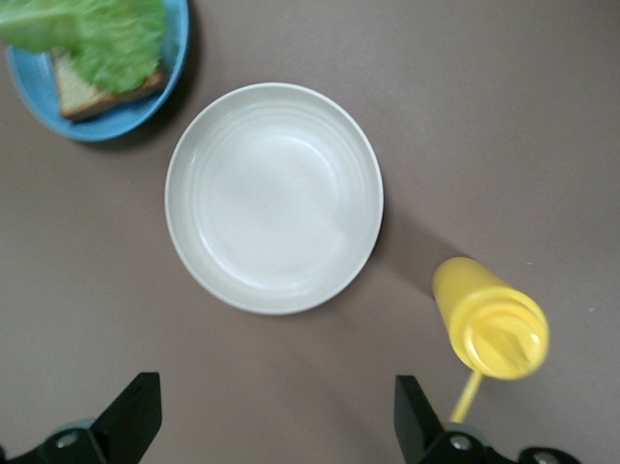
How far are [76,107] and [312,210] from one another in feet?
0.82

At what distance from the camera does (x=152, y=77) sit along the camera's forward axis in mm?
366

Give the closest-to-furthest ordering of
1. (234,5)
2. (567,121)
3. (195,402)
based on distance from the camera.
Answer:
(567,121)
(234,5)
(195,402)

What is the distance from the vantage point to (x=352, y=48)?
0.34 meters

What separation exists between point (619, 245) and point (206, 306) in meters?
0.36

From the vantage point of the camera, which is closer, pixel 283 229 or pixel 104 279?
pixel 283 229

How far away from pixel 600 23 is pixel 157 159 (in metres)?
0.39

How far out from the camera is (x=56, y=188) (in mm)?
424

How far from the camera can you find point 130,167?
1.320 ft

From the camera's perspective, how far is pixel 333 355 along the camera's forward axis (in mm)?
366

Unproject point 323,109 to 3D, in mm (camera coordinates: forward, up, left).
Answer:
(338, 103, -11)

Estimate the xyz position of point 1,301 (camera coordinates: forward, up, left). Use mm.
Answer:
(452, -80, 355)

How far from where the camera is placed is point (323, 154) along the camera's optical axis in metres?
0.35

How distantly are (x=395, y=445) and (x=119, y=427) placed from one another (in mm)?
310

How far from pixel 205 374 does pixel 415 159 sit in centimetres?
28.9

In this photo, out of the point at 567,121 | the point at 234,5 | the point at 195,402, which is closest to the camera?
the point at 567,121

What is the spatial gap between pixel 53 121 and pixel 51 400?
30.9 cm

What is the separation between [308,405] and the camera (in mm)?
375

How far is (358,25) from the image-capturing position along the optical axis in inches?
13.49

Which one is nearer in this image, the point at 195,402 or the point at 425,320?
the point at 425,320

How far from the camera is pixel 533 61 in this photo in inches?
12.36

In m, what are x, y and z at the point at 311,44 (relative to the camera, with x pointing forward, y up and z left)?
(0.353, 0.165, -0.001)
